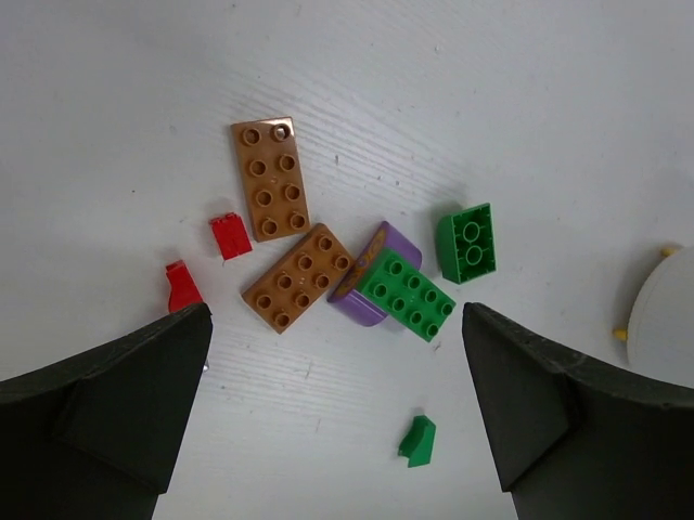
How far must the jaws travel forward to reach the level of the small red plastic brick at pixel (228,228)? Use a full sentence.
The approach-axis offset between the TCP and the small red plastic brick at pixel (228,228) is 72 mm.
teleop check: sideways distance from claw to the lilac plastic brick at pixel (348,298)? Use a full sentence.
Compared with the fingertips, the lilac plastic brick at pixel (348,298) sits off to the side by 5 mm to the right.
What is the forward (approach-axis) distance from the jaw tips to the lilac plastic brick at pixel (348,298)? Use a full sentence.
Along the gripper's pointing direction, the lilac plastic brick at pixel (348,298) lies ahead of the fingertips by 63 mm.
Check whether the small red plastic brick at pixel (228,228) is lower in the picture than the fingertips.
No.
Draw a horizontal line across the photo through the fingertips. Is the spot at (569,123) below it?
No.
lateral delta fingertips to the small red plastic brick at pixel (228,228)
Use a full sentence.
The side-to-side move that centers the gripper on the small red plastic brick at pixel (228,228) is 57 mm to the left.
